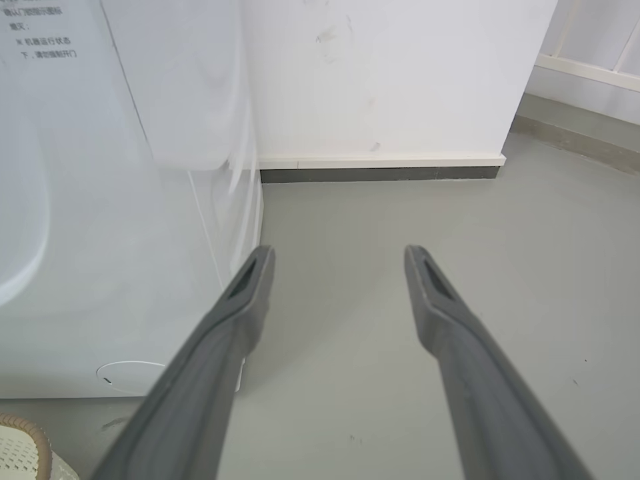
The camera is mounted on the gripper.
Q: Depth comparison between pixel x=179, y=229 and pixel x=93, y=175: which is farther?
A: Pixel x=179, y=229
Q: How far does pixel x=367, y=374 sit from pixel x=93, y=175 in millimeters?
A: Around 462 millimeters
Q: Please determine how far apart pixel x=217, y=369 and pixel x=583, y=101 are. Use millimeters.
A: Around 1671 millimeters
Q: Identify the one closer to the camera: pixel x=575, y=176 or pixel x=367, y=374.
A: Pixel x=367, y=374
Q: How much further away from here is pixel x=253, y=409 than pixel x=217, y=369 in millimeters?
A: Around 423 millimeters
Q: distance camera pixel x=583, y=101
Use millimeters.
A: Around 1226 millimeters
